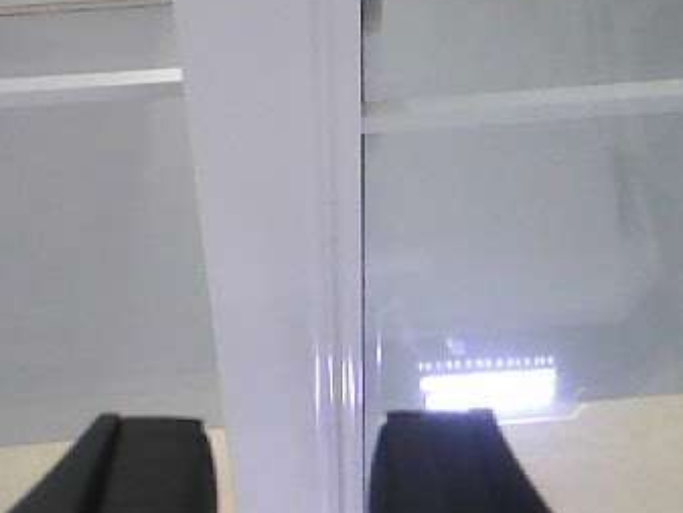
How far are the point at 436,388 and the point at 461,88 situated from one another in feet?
0.669

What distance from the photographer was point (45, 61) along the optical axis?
453 millimetres

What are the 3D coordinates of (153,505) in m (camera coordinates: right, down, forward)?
(-0.018, 0.024, 0.095)

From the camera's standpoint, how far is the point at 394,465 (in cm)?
9.8

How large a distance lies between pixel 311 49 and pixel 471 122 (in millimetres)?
109

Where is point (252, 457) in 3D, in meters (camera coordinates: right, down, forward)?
(-0.049, 0.111, 0.556)

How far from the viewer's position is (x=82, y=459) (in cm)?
10.1

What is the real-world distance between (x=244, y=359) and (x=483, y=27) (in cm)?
19.7

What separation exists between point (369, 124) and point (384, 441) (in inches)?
14.70

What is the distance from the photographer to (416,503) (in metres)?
0.093

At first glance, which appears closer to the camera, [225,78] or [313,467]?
[225,78]

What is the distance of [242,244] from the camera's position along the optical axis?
0.451 metres

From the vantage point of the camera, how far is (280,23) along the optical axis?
0.386 m

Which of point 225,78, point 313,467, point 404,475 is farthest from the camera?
point 313,467

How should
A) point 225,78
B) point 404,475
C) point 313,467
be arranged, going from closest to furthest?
point 404,475 → point 225,78 → point 313,467

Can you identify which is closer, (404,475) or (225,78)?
(404,475)

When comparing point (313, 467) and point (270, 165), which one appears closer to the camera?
point (270, 165)

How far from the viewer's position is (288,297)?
47.5 cm

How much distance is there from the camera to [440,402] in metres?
0.607

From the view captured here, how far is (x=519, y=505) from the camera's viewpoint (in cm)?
9.4

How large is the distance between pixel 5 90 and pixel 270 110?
0.136 m

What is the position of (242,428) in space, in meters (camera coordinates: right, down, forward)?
(-0.053, 0.092, 0.537)

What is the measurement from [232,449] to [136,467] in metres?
0.459
